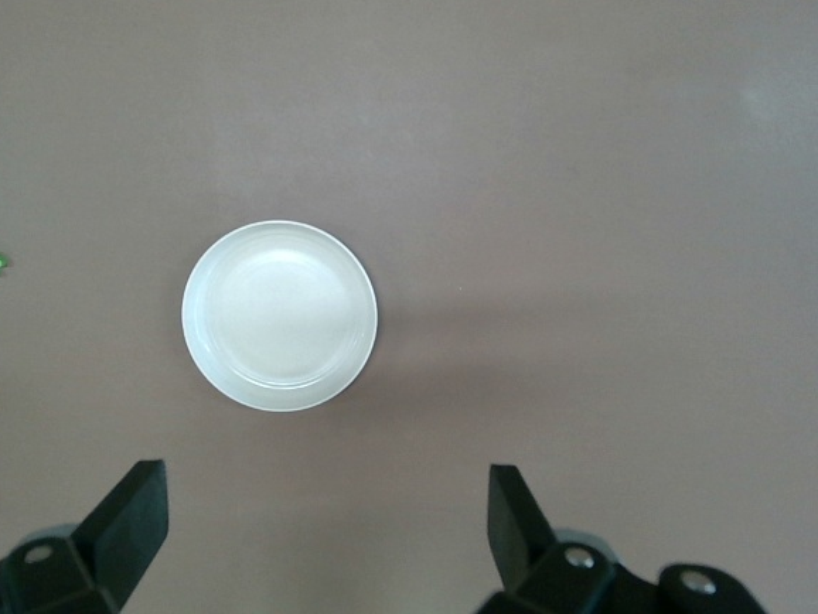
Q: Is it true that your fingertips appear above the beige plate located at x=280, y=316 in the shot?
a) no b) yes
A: a
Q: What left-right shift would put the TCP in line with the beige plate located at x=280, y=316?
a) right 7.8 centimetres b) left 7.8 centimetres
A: b
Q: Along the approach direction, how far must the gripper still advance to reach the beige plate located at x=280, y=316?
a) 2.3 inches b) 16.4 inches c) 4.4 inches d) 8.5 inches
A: b
